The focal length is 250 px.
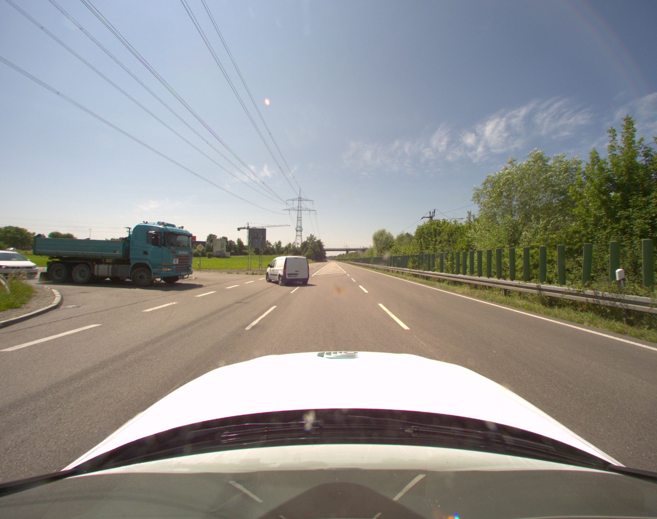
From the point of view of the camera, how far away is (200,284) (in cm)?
1554

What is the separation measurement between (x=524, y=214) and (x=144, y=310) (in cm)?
1795

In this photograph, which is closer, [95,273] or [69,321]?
[69,321]

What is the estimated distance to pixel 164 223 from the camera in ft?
46.6

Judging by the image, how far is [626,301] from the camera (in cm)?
534

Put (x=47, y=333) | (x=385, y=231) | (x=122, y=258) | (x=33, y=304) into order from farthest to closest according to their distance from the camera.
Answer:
(x=385, y=231), (x=122, y=258), (x=33, y=304), (x=47, y=333)

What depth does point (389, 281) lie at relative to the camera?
57.3 ft

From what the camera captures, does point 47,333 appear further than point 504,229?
No

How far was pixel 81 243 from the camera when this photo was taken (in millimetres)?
13747

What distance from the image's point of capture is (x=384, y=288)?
1308 centimetres

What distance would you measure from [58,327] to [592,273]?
1526 cm

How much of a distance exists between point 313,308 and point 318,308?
147 mm

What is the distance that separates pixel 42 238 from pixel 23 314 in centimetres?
1033

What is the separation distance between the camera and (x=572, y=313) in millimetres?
6309

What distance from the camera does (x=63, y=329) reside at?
5.85 metres

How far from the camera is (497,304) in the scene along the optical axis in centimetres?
822

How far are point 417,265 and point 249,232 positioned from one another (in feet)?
73.5

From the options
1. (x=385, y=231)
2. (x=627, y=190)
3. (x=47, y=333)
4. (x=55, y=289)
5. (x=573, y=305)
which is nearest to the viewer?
(x=47, y=333)

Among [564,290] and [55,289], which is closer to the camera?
[564,290]

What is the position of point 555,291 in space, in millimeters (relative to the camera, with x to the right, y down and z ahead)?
(6629, 922, 7133)

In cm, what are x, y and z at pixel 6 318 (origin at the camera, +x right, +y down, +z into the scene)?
(-807, 147, 650)

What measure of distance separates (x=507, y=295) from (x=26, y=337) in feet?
45.0

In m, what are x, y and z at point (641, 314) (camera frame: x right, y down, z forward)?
(6.80, 1.17, 5.25)
